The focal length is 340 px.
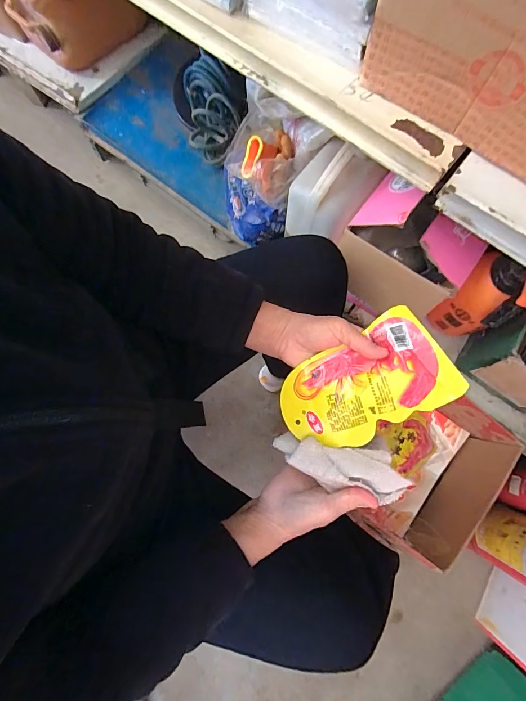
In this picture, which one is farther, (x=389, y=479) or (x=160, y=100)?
(x=160, y=100)

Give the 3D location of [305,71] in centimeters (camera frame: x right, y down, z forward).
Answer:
(5.8, -37.9, 45.7)

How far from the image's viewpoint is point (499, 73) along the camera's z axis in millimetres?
364

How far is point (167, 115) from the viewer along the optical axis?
3.001ft

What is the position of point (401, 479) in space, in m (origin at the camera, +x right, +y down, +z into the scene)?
(0.135, 0.126, 0.329)

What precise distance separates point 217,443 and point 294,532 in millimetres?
568

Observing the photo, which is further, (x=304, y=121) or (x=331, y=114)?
(x=304, y=121)

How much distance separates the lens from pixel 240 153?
0.76m

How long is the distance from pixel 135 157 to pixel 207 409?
2.282ft

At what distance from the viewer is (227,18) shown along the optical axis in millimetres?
490

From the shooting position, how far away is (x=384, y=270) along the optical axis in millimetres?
580

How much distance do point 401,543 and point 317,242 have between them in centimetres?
55.8

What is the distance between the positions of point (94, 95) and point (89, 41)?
14.4 centimetres

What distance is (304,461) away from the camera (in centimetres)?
34.6

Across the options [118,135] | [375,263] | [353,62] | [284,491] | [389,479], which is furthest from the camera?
[118,135]

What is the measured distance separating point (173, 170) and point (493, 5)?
0.69 m

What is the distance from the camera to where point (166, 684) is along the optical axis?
29.12 inches

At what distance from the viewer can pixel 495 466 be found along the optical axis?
27.67 inches

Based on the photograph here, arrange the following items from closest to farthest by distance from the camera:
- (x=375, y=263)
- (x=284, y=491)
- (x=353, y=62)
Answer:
(x=284, y=491), (x=353, y=62), (x=375, y=263)

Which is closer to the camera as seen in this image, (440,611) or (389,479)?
(389,479)

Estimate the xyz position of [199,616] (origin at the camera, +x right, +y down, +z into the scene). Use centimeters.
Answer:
(-6.3, 26.4, 33.3)

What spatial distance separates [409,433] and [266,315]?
525 millimetres

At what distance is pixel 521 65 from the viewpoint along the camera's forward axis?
346 millimetres
